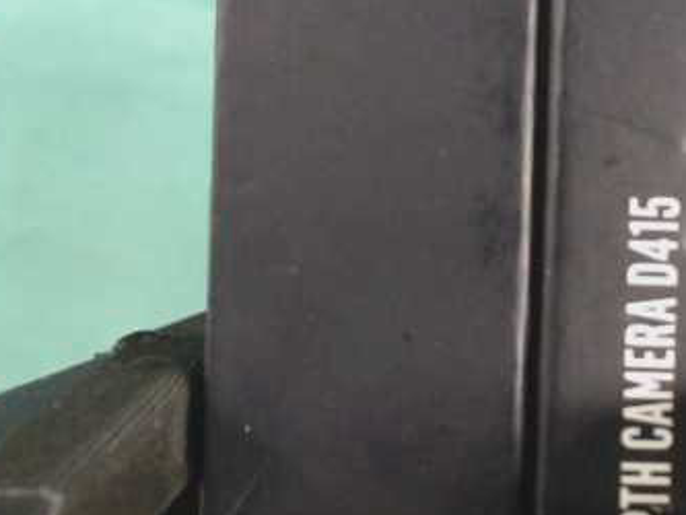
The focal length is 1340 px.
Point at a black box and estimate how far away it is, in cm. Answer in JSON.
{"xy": [369, 207], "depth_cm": 10.1}
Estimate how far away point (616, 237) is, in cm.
10.2
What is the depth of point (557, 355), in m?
0.103
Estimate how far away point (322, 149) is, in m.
0.101
